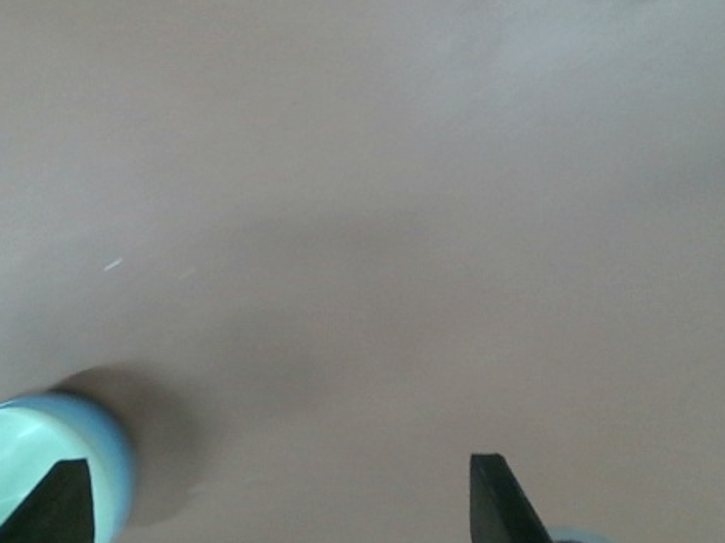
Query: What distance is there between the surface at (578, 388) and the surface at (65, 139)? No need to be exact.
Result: 422 mm
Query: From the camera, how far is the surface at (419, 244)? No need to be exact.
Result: 464 mm
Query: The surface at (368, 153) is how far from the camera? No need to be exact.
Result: 452 mm
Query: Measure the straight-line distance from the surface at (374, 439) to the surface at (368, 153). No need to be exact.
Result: 218 mm
